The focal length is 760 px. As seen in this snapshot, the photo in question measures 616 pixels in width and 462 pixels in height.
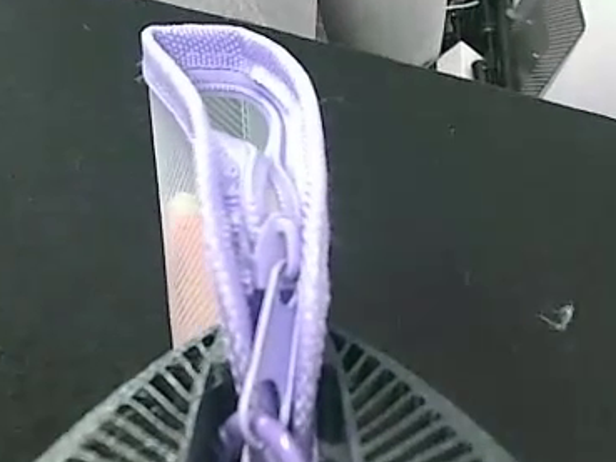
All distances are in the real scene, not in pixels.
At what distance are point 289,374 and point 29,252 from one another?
10.80 inches

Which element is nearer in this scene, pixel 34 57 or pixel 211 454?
pixel 211 454

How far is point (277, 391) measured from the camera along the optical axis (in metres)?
0.122

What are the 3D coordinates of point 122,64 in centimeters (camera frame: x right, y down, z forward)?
(-10.7, -9.7, 43.8)

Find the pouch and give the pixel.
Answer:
(237, 152)

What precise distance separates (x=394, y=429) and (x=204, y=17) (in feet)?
1.323

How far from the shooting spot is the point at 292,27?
0.559 m

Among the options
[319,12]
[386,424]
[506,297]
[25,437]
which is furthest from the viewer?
[319,12]

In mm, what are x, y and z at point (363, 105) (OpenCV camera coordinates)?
(33, -76, 454)

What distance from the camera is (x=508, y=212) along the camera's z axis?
0.430 meters

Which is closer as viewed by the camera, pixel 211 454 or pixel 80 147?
pixel 211 454

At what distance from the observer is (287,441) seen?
115mm

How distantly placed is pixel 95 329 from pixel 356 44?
0.369m

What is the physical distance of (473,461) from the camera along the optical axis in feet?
0.320

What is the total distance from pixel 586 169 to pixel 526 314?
11.8 centimetres

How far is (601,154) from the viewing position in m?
0.469

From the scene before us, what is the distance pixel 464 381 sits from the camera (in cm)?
36.9

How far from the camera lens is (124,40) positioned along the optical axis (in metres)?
0.448
